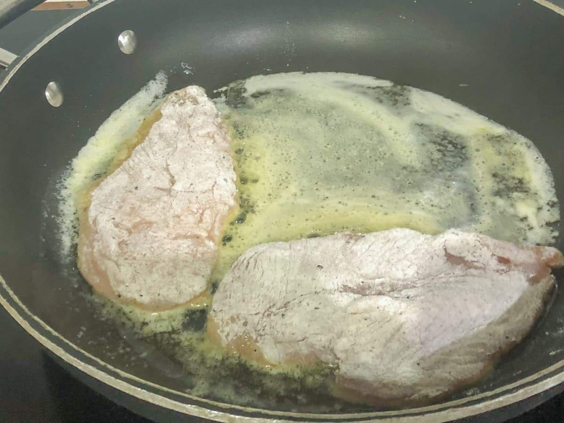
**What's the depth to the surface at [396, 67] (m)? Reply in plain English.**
Looking through the camera, the surface at [396, 67] is about 0.417 m away.

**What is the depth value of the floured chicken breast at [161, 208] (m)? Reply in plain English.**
The range from the camera to the floured chicken breast at [161, 208] is 0.329 m.

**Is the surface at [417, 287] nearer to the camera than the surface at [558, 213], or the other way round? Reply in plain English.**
Depth-wise, of the surface at [558, 213] and the surface at [417, 287], the nearer is the surface at [417, 287].

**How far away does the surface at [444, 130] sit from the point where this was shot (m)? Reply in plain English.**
Relative to the camera, the surface at [444, 130] sits at a depth of 0.385 m.

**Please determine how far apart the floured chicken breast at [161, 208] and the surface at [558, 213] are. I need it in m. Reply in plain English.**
The distance from the floured chicken breast at [161, 208] to the surface at [558, 213] is 0.207 m.

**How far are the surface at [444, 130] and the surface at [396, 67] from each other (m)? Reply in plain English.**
The distance from the surface at [444, 130] to the surface at [396, 67] is 0.059 m.

